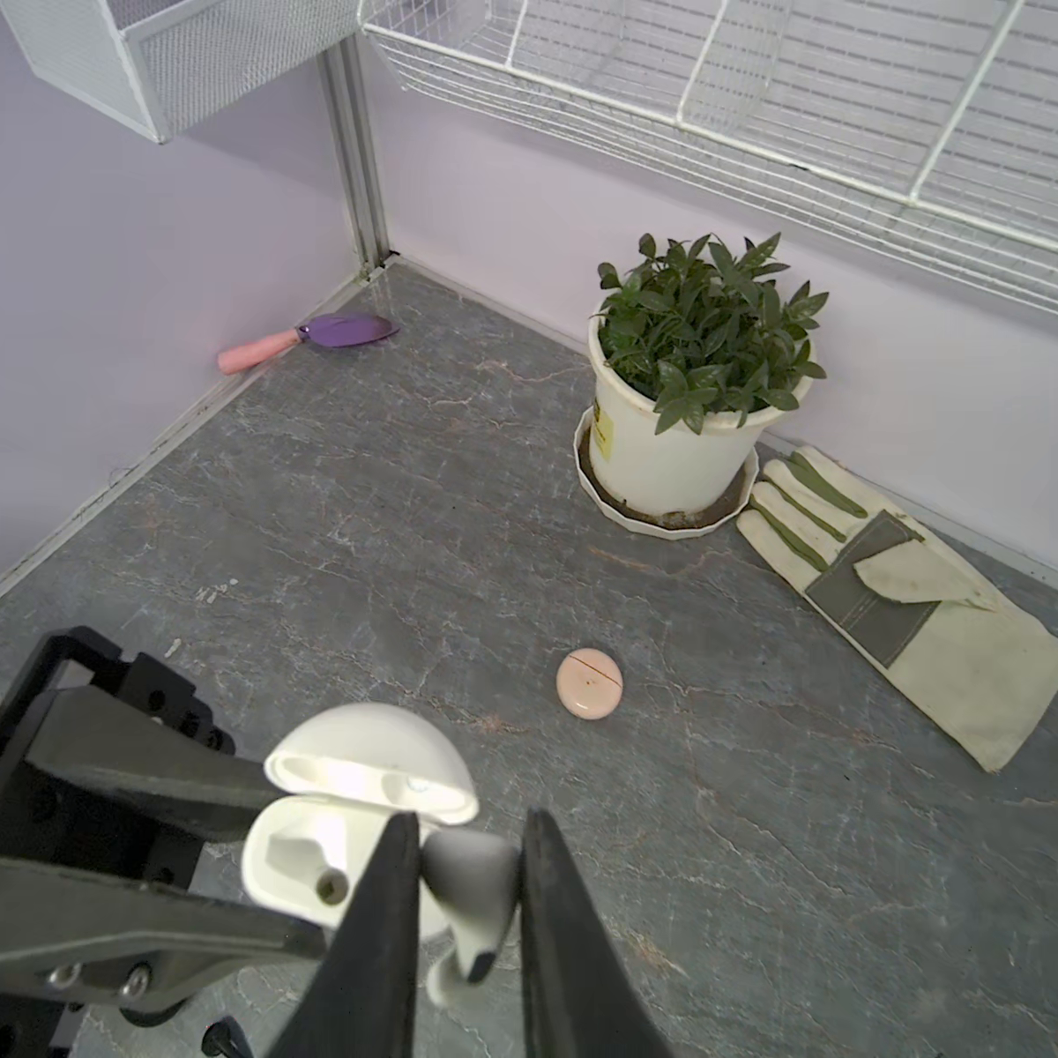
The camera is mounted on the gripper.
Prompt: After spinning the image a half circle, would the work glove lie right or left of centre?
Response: left

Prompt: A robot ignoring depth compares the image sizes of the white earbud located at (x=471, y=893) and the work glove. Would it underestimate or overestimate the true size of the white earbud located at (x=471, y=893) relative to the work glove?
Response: overestimate

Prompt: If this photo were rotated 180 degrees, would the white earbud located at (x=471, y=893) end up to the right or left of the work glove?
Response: right

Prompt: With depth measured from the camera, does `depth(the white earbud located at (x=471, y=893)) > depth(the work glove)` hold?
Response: no

